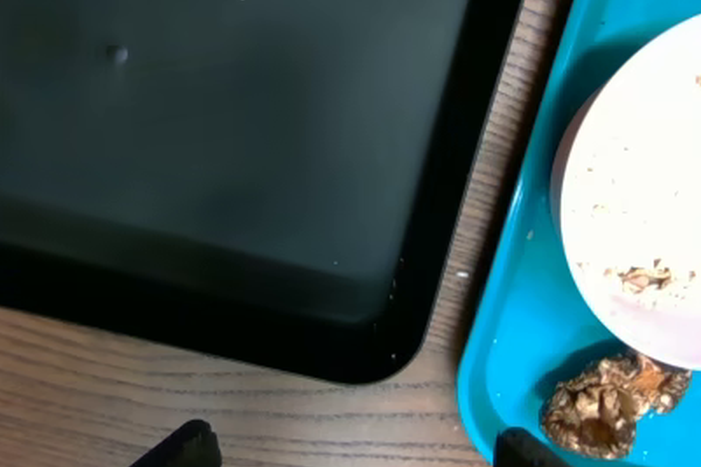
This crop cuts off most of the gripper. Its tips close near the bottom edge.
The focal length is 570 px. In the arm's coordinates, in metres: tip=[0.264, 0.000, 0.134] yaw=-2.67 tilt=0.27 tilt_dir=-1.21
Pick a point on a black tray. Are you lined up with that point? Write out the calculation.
Black tray: pixel (140, 126)
Going straight down, the gripper lands at: (345, 268)
Offset right in the image ≈ -0.080 m
Offset up in the image ≈ 0.055 m
Image right, in the arm's axes = (cos(yaw), sin(yaw)) = (cos(-2.67), sin(-2.67)) = (-0.891, -0.454)
Image up, in the arm's axes = (-sin(yaw), cos(yaw)) = (0.454, -0.891)
Move = offset right × image right + offset up × image up = -0.080 × (-0.891, -0.454) + 0.055 × (0.454, -0.891) = (0.096, -0.013) m
Goal = tip + move = (0.264, 0.000) + (0.096, -0.013) = (0.360, -0.013) m
Length of the move = √(0.096² + (-0.013)²) = 0.097 m
Lined up (within 0.02 m)? 0.097 ≥ 0.02, so no
